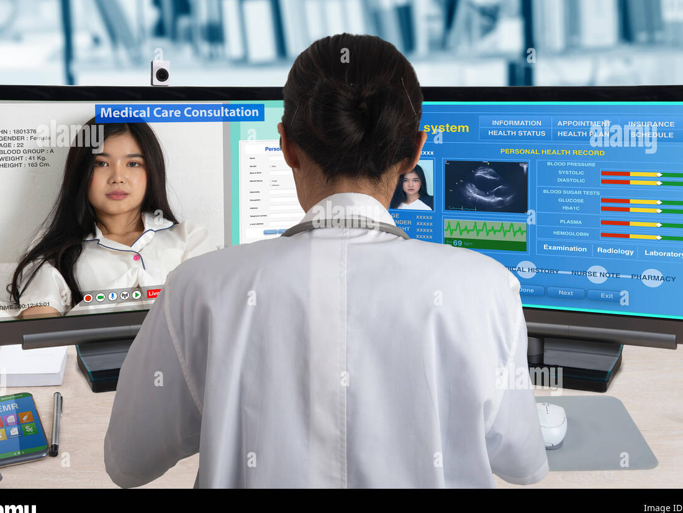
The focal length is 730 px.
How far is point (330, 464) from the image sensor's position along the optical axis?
0.77 metres

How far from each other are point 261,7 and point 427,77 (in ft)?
2.08

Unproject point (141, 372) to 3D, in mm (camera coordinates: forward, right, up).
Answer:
(832, -228, -132)

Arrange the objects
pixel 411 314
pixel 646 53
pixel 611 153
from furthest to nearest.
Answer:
pixel 646 53
pixel 611 153
pixel 411 314

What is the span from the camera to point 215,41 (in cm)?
254

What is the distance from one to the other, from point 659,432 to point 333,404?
0.63 m

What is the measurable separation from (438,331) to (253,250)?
0.70ft

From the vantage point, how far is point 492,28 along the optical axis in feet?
8.17

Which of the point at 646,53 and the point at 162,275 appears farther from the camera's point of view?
the point at 646,53

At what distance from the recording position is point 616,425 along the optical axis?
1141mm

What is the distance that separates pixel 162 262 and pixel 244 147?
257 mm

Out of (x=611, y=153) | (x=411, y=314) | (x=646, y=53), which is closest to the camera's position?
(x=411, y=314)

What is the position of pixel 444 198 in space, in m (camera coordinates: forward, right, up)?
(1.33, 0.19, 0.11)

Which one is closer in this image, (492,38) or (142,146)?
(142,146)

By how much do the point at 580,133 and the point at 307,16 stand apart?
1547 millimetres

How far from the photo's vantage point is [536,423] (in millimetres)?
883

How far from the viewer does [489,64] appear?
8.28 ft

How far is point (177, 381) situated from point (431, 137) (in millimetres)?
700

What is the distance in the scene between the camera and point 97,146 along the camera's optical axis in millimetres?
1263

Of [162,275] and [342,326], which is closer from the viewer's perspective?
[342,326]

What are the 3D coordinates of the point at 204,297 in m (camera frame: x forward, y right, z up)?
(0.77, -0.14, -0.04)

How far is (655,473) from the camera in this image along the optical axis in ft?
3.29

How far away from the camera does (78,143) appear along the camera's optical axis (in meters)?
1.25
